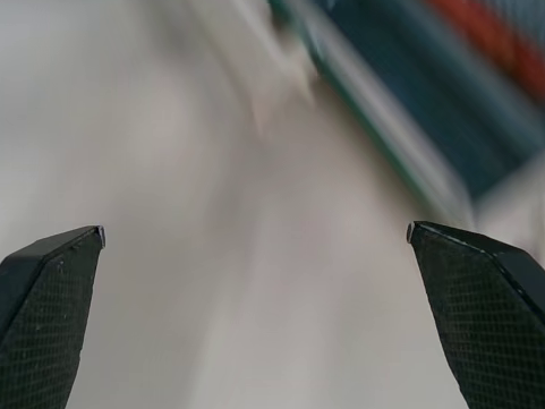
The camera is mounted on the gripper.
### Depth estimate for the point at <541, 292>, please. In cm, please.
~6.9 cm

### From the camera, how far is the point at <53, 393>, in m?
~0.071 m

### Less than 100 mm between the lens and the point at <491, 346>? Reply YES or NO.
YES

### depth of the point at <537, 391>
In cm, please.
~6.5 cm

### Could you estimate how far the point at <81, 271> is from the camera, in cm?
~8.7 cm

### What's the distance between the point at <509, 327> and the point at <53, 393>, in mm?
~73 mm

